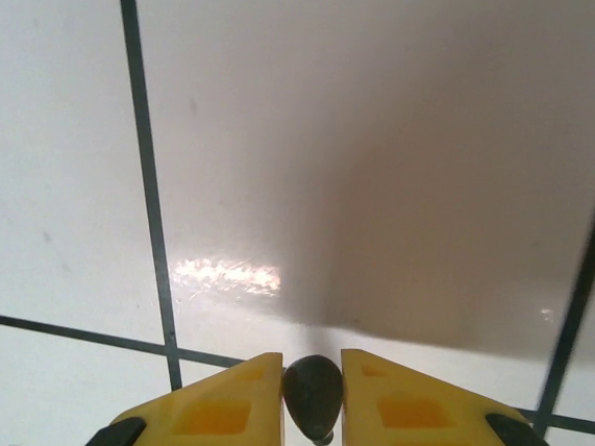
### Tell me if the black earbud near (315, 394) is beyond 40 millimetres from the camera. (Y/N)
Y.

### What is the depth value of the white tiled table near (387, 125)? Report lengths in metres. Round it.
0.08 metres.

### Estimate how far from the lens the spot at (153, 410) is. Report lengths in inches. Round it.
3 inches.

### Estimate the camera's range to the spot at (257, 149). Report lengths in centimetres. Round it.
9 centimetres.

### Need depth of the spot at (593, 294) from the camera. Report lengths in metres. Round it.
0.09 metres.

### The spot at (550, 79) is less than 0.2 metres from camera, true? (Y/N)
Y.

